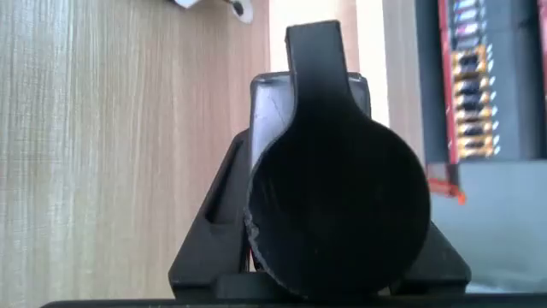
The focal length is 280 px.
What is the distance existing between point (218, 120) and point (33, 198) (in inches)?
9.70

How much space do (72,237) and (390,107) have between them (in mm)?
338

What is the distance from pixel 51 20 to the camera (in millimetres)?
264

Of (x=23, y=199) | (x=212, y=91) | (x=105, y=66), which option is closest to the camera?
(x=23, y=199)

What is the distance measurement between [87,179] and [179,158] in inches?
4.51

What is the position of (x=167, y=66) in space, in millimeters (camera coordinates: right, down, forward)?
(-138, -113, 365)

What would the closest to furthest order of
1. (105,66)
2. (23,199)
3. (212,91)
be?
(23,199) → (105,66) → (212,91)

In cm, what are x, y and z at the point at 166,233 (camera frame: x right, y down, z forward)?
(-13.6, 10.3, 35.8)

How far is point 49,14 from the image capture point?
0.262m

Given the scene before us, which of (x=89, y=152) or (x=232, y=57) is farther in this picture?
(x=232, y=57)

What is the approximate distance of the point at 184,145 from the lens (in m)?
0.384

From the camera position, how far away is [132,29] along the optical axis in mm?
328

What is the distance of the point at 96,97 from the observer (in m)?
0.294

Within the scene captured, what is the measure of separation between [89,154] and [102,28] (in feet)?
0.450

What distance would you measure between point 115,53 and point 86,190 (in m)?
0.153

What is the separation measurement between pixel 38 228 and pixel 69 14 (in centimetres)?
20.8

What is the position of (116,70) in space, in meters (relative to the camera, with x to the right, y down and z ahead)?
(-0.174, -0.092, 0.312)

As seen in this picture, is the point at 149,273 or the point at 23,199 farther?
the point at 149,273

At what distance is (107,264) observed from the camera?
299 millimetres

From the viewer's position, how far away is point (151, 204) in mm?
342

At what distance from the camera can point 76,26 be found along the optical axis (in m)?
0.281

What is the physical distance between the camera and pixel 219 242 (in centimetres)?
7.8
